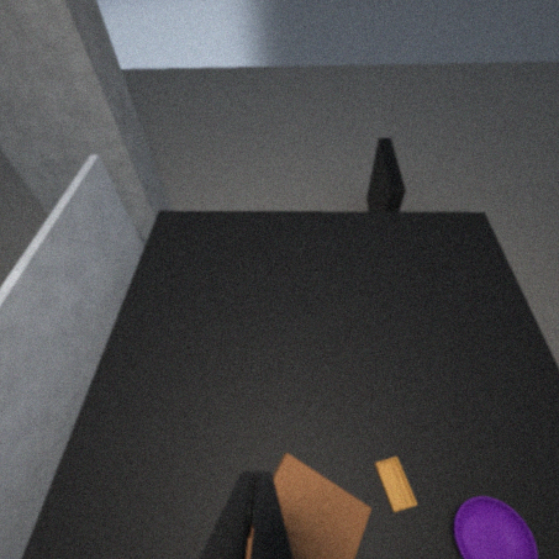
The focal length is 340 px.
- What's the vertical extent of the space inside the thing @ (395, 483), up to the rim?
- 0.8 centimetres
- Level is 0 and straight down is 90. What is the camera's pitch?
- 49°
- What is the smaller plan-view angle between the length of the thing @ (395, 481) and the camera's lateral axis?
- 76°
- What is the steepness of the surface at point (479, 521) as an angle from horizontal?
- 3°
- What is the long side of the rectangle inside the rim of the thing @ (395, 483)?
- 6.4 centimetres
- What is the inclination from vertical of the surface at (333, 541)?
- 71°
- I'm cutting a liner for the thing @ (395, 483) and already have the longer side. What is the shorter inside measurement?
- 3.1 centimetres
